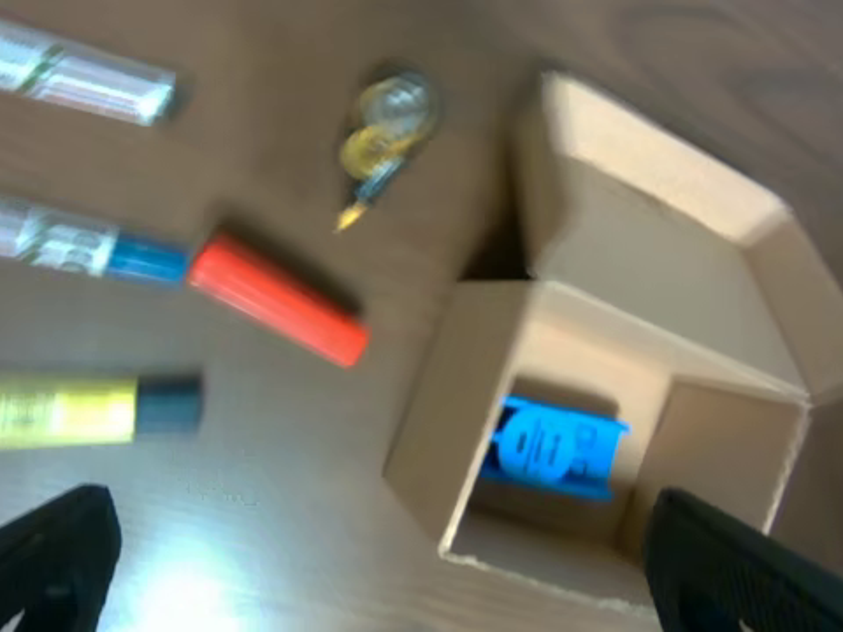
With 12 o'clock as straight ahead, which is closer to the direction of the red marker at x=278, y=301 for a viewer at the camera looking where it looks: 9 o'clock or 3 o'clock?
Options: 9 o'clock | 3 o'clock
9 o'clock
If you index the photo as a matrix with rows counted from the top, does the yellow marker at x=74, y=408 sit in a later row than the red marker at x=278, y=301?
Options: no | yes
yes
To put a marker next to the red marker at x=278, y=301 on the side farthest from the yellow marker at x=74, y=408, should it go on the left or right of the red marker at x=278, y=301 in the photo?
Options: left | right
right
